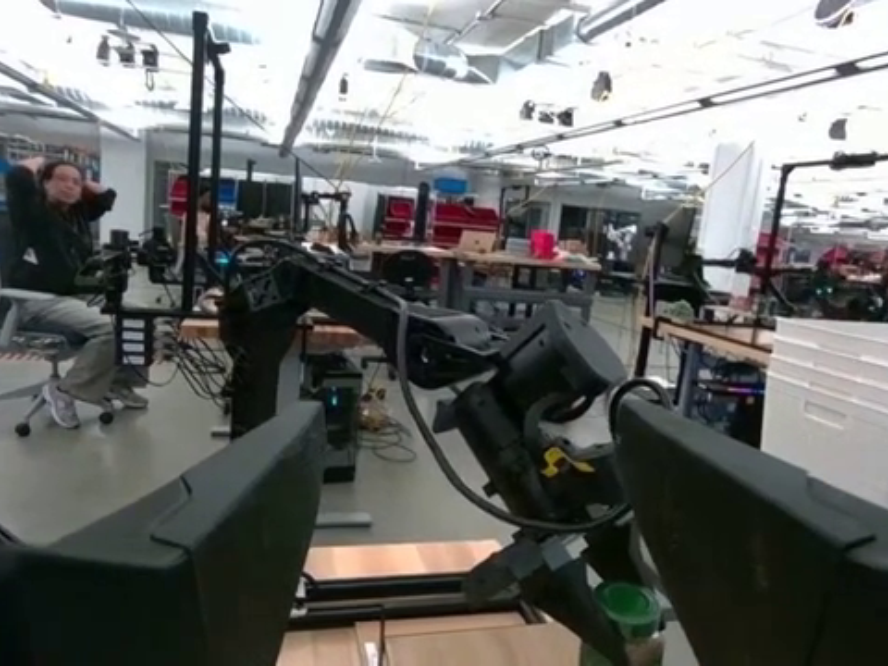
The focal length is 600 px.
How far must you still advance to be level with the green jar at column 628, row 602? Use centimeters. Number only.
23.3
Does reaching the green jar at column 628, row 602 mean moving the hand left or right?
right
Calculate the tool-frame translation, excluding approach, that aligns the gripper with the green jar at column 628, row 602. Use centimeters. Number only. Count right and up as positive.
(14.1, -27.5)
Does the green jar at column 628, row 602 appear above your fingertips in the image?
no
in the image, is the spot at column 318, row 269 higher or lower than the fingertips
higher
